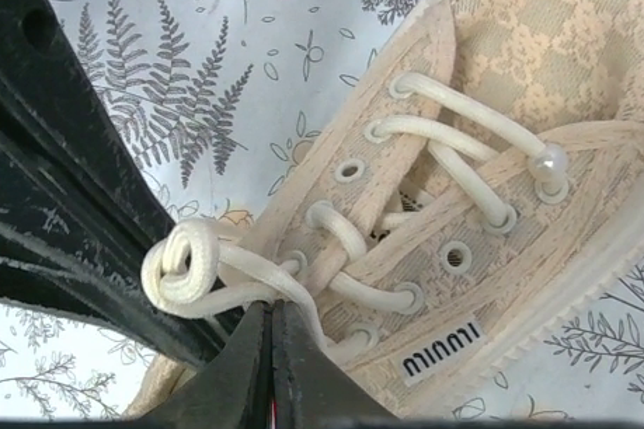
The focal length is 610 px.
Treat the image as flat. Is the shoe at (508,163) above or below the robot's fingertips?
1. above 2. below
1. above
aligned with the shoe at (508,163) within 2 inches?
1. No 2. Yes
1. No
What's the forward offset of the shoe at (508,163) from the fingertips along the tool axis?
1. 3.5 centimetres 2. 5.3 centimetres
1. 3.5 centimetres
